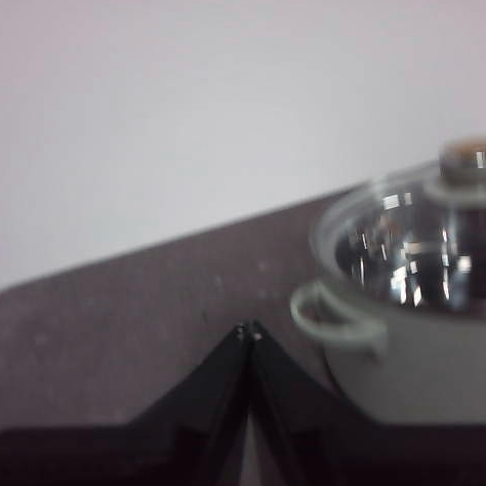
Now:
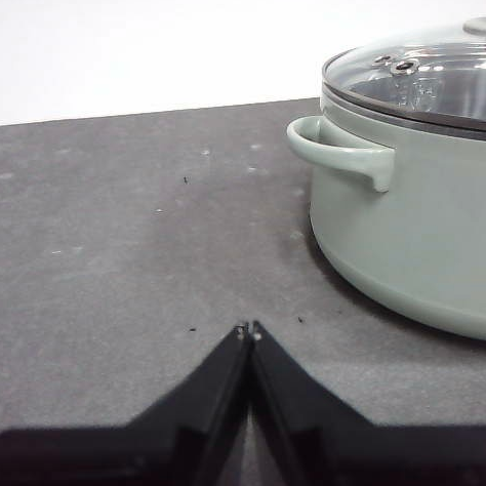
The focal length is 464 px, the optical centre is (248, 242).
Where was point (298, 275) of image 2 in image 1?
hidden
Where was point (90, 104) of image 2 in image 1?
[106, 245]
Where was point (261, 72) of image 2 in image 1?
[256, 187]
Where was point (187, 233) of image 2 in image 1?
hidden
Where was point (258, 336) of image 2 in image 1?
on the gripper
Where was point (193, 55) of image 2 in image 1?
[192, 186]
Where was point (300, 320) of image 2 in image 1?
hidden
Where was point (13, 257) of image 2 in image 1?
hidden
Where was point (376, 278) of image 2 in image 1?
hidden
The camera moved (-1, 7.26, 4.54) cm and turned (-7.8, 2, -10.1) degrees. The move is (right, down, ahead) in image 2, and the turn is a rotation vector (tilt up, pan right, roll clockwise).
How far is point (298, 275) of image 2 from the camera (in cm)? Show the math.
Same point in image 1: hidden, so can't triangulate
Depth by eye ≈ 35.8 cm
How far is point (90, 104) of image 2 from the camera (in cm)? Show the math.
Same point in image 1: (106, 245)
Lens distortion: small
Without the rotation = (106, 245) rotated by (7.8, -2, 10.1) degrees = (94, 154)
Shift in y = 154 − 104 = 50 px
Pixels from centre = 154 − 242 = -88 px
Depth = (focal length × move down − pixels from centre × move ahead) / shift = (464 × 7.26 − (-88) × 4.54) / 50 = (3368.64 − (-399.52)) / 50 = 3768.16 / 50 = 75.4 cm
